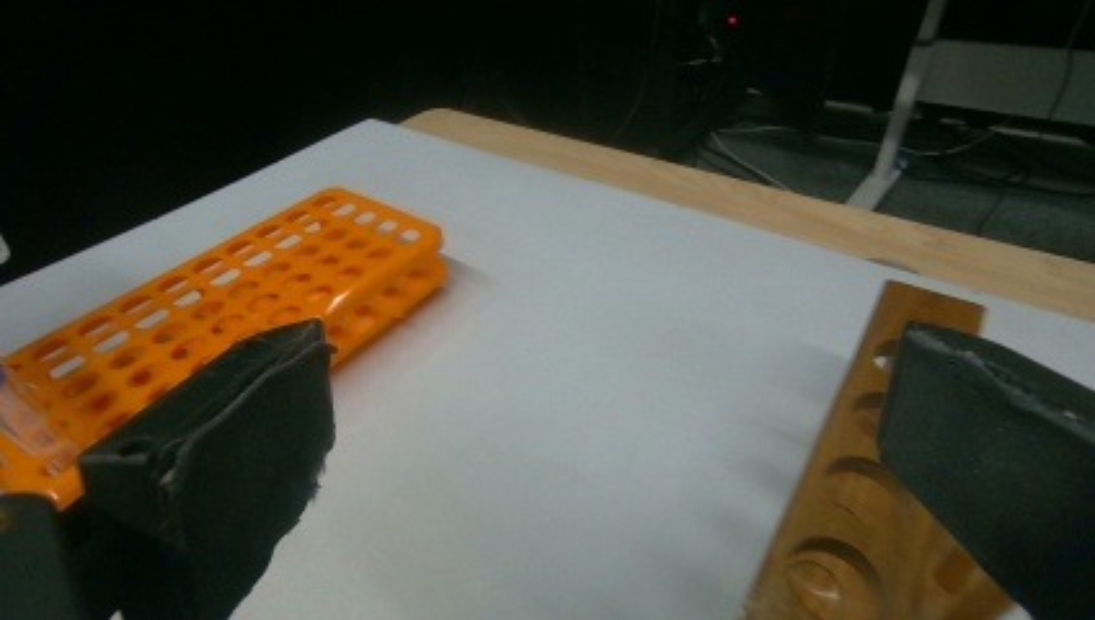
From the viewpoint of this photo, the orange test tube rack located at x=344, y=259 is 13.6 inches away.
